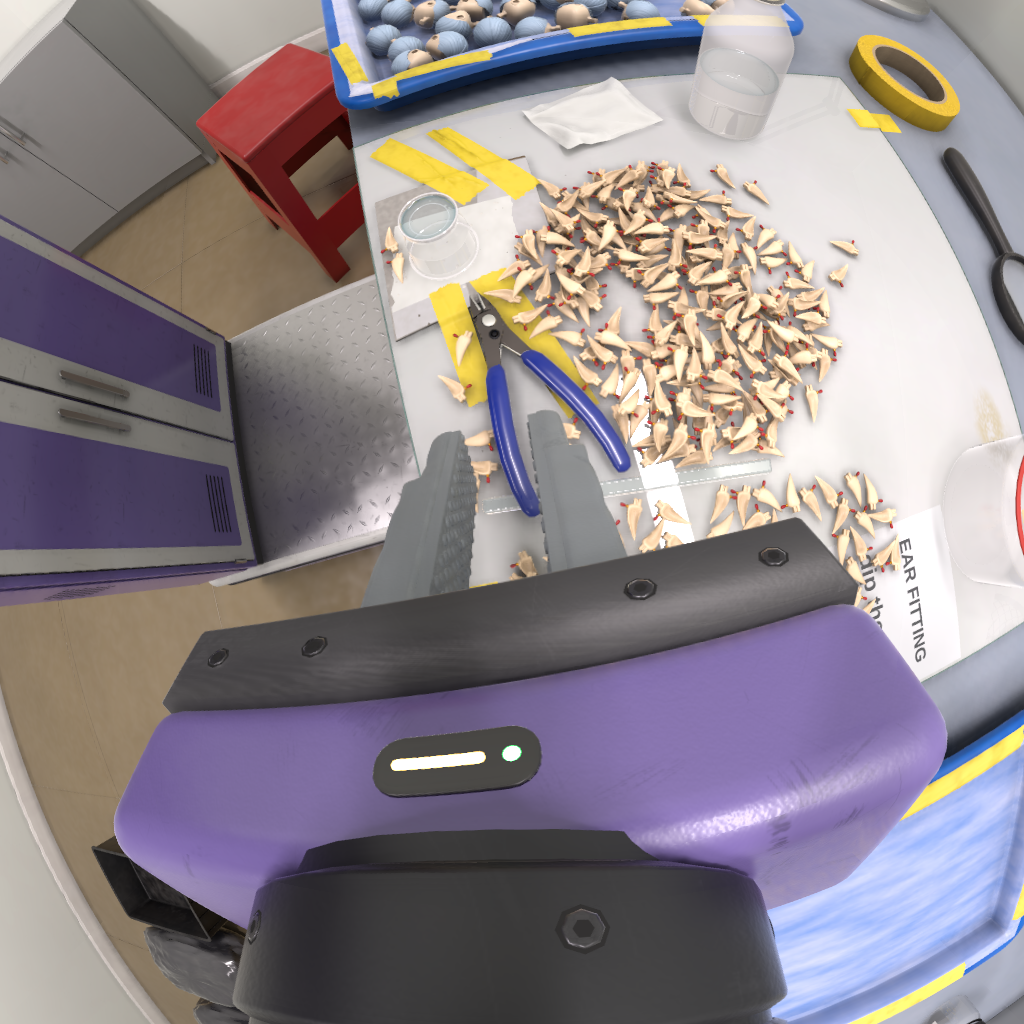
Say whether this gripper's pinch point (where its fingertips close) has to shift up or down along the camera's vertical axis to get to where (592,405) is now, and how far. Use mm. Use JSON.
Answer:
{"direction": "up", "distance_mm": 34}

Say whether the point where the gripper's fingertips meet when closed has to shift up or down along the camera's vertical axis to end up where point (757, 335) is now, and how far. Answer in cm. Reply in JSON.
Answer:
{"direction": "up", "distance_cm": 7.9}

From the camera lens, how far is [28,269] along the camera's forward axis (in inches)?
15.40

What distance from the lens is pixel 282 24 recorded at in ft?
3.318

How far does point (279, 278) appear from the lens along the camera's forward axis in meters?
1.133

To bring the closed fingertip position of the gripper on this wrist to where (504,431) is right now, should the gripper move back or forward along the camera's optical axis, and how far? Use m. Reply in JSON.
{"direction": "forward", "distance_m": 0.075}

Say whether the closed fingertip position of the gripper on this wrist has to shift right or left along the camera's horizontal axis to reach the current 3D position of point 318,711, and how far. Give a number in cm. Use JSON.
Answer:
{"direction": "left", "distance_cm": 2.2}

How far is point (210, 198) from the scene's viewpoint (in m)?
1.194

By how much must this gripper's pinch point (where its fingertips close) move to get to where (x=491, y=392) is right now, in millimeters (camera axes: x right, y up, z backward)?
(-7, 41, -78)

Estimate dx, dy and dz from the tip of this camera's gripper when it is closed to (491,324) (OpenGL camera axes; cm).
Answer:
(-0.8, 8.2, -8.4)

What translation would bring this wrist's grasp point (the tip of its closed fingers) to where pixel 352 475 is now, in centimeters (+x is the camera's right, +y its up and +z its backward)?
(-28.4, 4.4, -69.4)

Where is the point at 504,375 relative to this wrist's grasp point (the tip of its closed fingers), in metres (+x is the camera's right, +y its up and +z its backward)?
(0.000, 0.051, -0.080)

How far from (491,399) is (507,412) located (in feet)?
0.037

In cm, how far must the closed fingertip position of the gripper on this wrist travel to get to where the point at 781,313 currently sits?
20.0

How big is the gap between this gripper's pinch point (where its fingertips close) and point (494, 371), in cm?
9.6

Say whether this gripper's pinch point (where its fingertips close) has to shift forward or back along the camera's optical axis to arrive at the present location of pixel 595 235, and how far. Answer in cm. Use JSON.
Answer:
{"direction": "forward", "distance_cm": 8.1}

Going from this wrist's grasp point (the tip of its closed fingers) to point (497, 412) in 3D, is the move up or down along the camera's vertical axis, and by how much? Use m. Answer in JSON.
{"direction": "up", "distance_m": 0.030}

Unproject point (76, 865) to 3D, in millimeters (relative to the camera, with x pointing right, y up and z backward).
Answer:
(-1894, -1537, -1202)

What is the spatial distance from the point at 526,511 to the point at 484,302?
0.403ft
